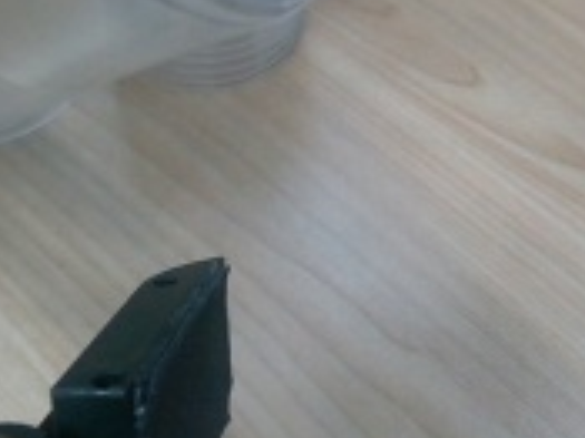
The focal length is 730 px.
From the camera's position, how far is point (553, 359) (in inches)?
8.25

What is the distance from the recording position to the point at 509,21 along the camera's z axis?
10.83 inches

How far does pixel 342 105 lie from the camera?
9.94 inches

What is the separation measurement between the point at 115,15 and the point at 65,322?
8.6 cm

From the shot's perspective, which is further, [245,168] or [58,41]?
[245,168]

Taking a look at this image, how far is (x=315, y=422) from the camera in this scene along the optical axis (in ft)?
0.651

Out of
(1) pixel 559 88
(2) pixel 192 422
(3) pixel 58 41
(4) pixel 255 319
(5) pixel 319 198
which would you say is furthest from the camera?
(1) pixel 559 88

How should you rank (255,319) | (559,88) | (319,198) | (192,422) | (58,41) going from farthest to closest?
(559,88) > (319,198) > (255,319) > (58,41) > (192,422)

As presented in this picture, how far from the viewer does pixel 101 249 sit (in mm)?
223

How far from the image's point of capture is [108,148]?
24.0cm

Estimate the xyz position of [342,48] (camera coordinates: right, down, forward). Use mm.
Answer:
(19, -60, 265)

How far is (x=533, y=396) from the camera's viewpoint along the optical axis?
0.669 ft

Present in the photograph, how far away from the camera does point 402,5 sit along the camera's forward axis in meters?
0.277

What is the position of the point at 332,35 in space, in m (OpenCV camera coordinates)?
(0.015, -0.066, 0.268)

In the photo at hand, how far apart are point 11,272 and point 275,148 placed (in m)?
0.089

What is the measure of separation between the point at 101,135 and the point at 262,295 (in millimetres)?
76

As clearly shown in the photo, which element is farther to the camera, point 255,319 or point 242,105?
point 242,105

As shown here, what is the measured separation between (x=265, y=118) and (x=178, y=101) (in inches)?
1.15

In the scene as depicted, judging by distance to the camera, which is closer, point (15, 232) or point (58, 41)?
point (58, 41)

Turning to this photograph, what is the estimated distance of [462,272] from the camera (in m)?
0.223

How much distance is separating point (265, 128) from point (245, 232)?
0.130 ft

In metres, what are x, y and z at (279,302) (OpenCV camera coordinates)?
(-0.004, 0.025, 0.216)

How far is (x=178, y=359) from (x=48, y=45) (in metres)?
0.129
